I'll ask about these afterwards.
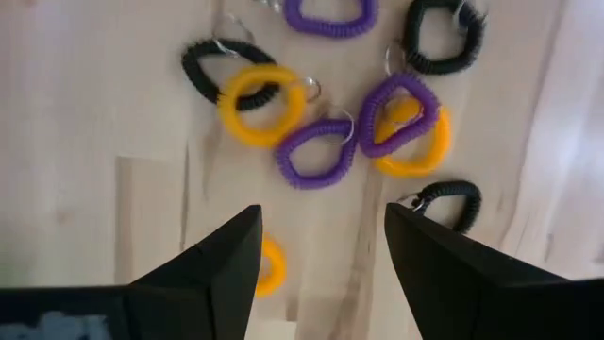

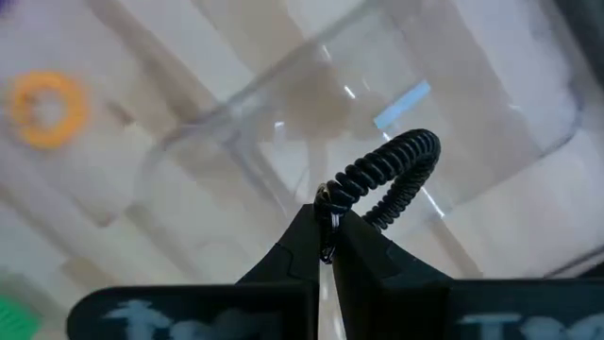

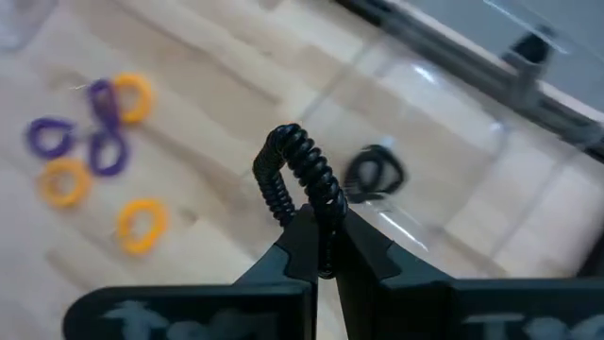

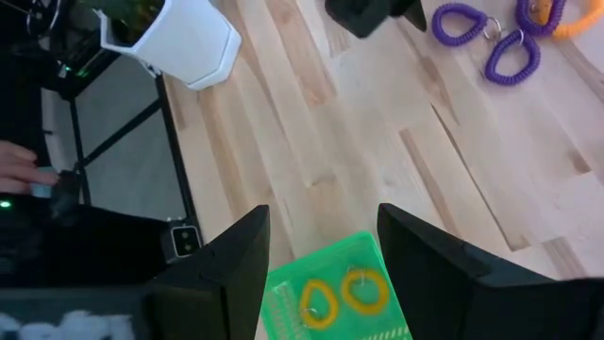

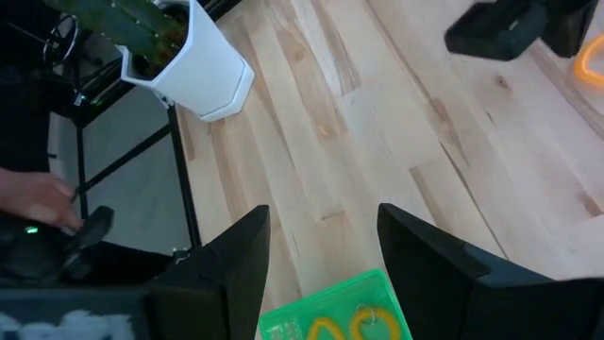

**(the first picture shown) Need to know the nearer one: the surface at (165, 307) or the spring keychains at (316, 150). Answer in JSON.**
{"answer": "surface at (165, 307)"}

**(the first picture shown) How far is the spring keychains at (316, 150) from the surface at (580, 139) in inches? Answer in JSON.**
{"answer_in": 7.2}

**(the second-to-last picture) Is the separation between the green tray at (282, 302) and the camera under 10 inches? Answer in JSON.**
{"answer": false}

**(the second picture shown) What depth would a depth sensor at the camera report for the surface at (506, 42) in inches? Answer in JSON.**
{"answer_in": 8.1}

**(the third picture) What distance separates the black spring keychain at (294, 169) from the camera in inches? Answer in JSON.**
{"answer_in": 3.7}

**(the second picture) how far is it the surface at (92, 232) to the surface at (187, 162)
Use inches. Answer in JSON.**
{"answer_in": 4.1}

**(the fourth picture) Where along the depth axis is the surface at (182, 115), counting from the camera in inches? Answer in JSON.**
{"answer_in": 20.3}

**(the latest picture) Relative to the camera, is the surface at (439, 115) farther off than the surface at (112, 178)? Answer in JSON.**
{"answer": false}

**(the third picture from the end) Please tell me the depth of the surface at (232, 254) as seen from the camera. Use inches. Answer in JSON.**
{"answer_in": 12.1}

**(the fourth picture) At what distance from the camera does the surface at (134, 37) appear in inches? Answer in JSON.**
{"answer_in": 15.9}

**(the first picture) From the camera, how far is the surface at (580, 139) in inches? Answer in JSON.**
{"answer_in": 8.2}

